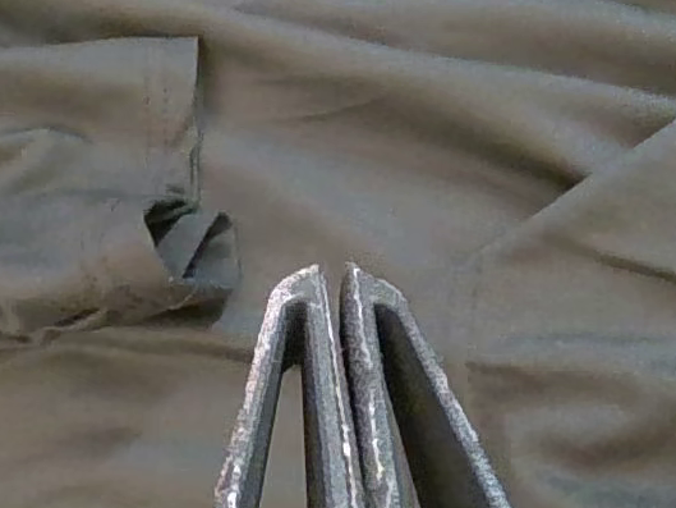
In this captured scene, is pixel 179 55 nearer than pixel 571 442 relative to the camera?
No

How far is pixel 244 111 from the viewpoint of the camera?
28.1 centimetres

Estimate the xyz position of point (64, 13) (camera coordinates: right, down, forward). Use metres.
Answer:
(-0.103, -0.090, 0.304)

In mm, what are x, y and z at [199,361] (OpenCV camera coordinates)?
(-43, 33, 246)

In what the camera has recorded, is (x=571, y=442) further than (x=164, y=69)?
No

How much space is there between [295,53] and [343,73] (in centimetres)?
2.0

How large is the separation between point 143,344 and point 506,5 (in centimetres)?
15.8

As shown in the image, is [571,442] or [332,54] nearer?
[571,442]

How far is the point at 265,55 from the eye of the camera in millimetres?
285

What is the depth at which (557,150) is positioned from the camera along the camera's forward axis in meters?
0.247

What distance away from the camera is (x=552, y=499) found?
0.202m

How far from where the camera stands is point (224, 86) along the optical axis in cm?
28.5

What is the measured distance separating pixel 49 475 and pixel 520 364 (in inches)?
5.54

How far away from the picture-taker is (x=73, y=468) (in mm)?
236

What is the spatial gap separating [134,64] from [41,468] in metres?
0.138

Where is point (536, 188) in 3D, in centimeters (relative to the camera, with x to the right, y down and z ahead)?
(5.8, -1.9, 25.1)

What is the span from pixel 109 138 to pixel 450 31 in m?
0.119

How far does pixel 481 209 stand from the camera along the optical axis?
251mm

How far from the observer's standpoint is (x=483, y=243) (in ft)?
0.800

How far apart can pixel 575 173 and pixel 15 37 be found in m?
0.213

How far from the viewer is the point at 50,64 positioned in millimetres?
280
